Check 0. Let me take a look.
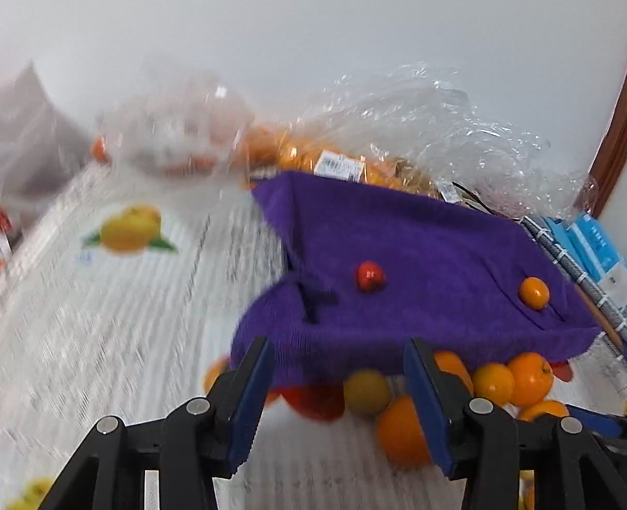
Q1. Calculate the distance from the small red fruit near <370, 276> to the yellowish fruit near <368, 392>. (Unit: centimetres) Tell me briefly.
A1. Just about 10 centimeters.

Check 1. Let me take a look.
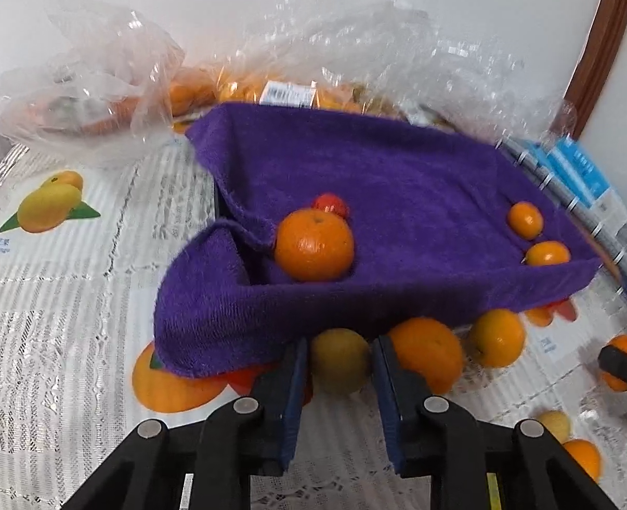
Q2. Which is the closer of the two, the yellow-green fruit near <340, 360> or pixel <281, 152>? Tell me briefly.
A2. Closer: the yellow-green fruit near <340, 360>

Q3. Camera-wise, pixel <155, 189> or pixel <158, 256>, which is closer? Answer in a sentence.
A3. Pixel <158, 256> is closer to the camera.

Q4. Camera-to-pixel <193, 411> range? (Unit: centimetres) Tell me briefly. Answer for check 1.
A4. Roughly 11 centimeters from the viewpoint.

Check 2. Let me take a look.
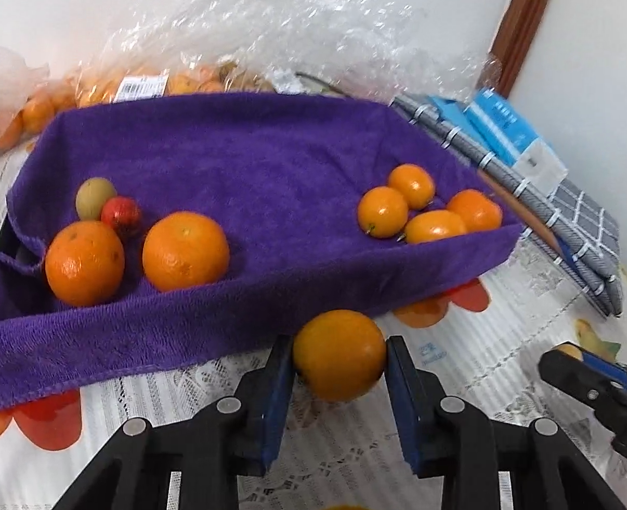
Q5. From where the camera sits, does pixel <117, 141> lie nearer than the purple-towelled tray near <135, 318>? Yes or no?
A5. no

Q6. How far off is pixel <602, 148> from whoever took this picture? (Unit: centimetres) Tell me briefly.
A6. Maybe 38 centimeters.

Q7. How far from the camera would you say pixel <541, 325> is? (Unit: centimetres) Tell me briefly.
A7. Estimated at 19 centimeters.

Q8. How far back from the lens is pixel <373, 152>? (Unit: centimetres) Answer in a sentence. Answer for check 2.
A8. It's 27 centimeters away.

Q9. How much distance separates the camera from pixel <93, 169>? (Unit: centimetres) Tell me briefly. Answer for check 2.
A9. Roughly 19 centimeters from the viewpoint.

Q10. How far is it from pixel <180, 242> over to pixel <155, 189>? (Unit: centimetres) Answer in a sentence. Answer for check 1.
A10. It comes to 6 centimeters.

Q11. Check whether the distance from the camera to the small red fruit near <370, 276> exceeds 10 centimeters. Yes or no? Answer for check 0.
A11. yes

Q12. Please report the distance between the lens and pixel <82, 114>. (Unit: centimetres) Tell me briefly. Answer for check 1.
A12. Roughly 20 centimeters from the viewpoint.

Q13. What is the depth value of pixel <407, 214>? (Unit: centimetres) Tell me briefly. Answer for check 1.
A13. Maybe 24 centimeters.

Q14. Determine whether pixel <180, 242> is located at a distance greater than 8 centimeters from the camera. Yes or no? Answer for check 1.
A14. yes

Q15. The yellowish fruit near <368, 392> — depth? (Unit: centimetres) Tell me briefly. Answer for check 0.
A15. Maybe 16 centimeters.

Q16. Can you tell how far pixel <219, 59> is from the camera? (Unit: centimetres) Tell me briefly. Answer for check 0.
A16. Approximately 38 centimeters.

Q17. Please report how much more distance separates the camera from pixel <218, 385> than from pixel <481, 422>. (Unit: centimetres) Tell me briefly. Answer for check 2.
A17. Something like 6 centimeters.

